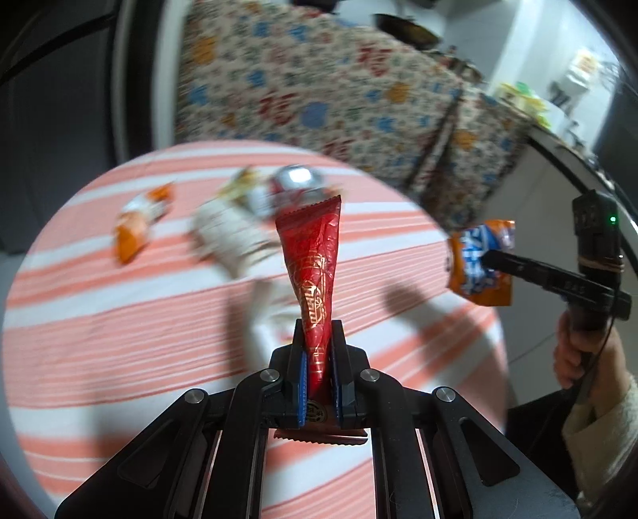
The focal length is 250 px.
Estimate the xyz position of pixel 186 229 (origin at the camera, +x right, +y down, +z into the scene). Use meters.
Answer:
(-0.150, -0.040, 0.251)

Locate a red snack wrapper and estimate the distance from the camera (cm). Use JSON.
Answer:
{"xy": [314, 256], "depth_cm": 11.3}

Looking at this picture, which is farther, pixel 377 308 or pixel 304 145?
pixel 304 145

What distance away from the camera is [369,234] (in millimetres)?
337

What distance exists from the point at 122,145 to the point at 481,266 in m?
0.82

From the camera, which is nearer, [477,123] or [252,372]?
[252,372]

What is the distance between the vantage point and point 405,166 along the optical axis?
92.2 cm

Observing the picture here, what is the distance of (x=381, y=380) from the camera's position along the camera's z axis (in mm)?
73

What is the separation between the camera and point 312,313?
100 millimetres

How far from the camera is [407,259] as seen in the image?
1.069 feet

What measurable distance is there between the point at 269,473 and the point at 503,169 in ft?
3.21

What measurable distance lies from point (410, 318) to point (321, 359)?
19.8cm

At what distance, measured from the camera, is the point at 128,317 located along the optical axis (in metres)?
0.17

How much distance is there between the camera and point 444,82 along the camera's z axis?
24.52 inches

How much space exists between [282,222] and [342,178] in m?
0.33

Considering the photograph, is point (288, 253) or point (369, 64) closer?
point (288, 253)

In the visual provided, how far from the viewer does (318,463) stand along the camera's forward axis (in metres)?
0.14

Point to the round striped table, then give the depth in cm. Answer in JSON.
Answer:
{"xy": [120, 339], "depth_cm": 15.4}

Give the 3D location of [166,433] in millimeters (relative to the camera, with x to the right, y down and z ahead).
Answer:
(-42, 47, 47)
